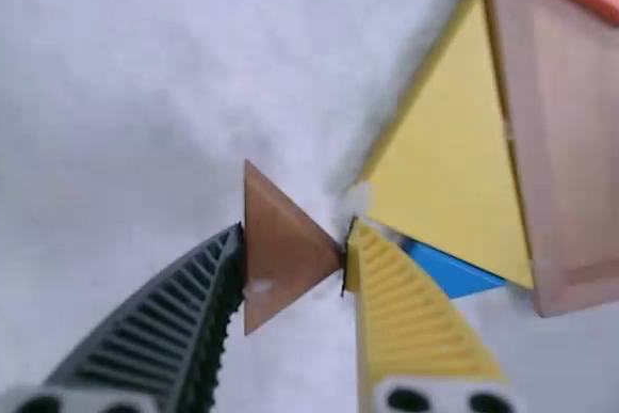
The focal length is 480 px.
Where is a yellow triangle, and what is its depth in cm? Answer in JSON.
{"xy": [449, 179], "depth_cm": 14.3}
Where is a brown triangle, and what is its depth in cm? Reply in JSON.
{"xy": [273, 273], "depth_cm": 11.7}
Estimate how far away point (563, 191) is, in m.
0.152
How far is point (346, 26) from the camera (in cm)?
13.8
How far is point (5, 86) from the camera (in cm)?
14.5
